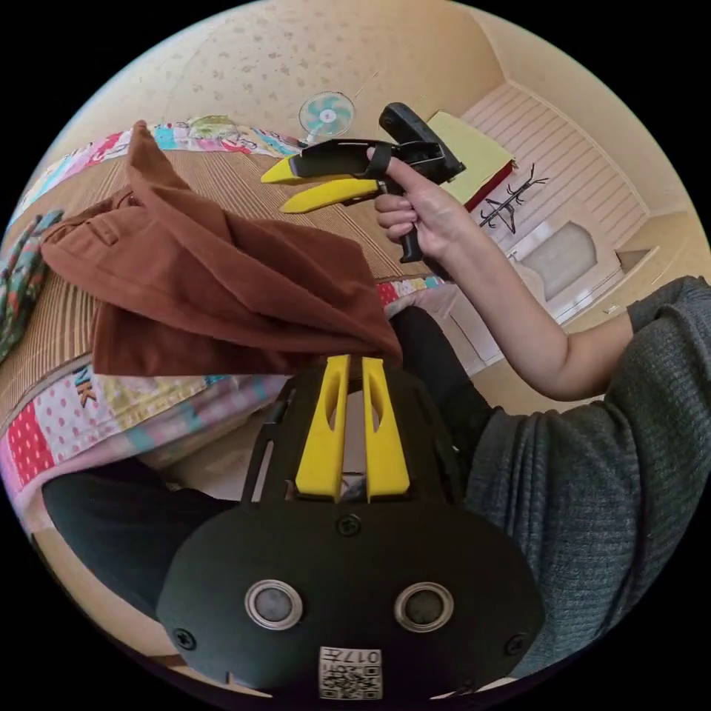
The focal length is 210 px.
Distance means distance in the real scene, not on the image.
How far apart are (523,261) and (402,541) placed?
2835 mm

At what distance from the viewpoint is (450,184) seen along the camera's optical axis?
5.286 ft

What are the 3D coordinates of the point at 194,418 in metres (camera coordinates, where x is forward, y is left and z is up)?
(0.259, 0.255, -0.083)

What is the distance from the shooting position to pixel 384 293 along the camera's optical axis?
543 millimetres

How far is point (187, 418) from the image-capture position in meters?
0.250

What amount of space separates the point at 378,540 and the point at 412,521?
0.011m

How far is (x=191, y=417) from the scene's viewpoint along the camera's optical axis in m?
0.255

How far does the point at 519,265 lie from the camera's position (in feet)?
5.993

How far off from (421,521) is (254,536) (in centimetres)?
4.6

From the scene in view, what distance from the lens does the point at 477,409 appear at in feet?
1.335

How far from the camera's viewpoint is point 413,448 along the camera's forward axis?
74mm

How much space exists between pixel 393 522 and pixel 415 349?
0.497 meters

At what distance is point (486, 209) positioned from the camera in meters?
1.678

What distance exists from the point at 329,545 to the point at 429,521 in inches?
1.10

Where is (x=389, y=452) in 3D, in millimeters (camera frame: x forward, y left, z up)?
(73, -12, -32)

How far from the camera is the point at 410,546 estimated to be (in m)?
0.041

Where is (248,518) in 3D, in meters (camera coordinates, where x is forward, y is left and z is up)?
(0.045, 0.032, -0.044)
